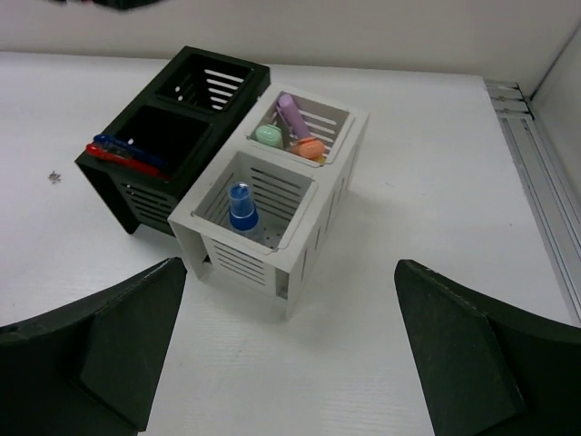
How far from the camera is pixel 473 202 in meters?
0.442

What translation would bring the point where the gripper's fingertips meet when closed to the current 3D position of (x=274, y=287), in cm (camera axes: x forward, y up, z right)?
(17.7, -4.4, -1.2)

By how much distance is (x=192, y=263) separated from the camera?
352 millimetres

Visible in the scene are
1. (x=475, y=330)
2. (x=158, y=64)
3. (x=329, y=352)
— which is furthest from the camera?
(x=158, y=64)

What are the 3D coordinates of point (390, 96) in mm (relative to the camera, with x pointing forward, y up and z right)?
(547, 184, 159)

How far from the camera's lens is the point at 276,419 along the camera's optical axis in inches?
12.39

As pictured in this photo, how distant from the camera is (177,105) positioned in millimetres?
343

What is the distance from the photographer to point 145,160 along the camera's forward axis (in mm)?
342

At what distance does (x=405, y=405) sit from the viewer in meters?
0.321

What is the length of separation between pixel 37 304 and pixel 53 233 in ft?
0.281

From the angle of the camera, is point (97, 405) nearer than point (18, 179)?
Yes

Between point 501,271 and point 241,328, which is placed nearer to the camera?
point 241,328

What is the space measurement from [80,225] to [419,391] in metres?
0.407

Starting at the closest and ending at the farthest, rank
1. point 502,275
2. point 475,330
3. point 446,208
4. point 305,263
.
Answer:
point 475,330, point 305,263, point 502,275, point 446,208

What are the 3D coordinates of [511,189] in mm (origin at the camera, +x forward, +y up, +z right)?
(453, 35, 287)

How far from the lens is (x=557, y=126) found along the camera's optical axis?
55.2cm

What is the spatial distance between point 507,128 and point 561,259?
0.221 metres

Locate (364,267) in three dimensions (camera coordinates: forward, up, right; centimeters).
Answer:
(39.5, -5.6, 8.5)

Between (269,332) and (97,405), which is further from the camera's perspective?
(269,332)

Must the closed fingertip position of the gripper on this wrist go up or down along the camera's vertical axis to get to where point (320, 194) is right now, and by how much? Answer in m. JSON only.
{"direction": "up", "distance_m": 0.038}

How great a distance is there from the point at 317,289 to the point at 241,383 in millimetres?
119

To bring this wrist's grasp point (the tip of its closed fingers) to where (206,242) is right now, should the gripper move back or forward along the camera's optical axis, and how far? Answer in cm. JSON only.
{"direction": "forward", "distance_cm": 16.7}

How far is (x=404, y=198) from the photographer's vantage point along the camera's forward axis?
44.5cm

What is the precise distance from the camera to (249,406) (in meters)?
0.320

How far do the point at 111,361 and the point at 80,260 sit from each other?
0.355 m

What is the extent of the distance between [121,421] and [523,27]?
2.186 ft

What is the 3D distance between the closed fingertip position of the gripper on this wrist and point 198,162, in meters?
0.187
